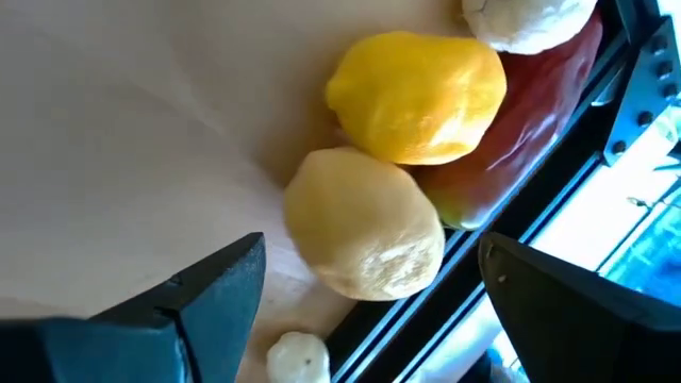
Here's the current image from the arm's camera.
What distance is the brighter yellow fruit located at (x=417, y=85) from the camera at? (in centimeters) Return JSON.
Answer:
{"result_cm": 11.2}
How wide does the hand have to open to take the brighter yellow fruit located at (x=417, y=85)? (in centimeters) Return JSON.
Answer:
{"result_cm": 4.4}
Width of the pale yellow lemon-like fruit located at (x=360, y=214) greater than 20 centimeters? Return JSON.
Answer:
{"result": false}
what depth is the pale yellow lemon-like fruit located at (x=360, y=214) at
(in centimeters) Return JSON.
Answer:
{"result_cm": 11.8}
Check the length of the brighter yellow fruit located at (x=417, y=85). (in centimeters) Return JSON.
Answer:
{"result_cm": 6.3}
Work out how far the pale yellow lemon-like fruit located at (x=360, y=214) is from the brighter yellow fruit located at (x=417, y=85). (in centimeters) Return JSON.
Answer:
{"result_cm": 4.6}
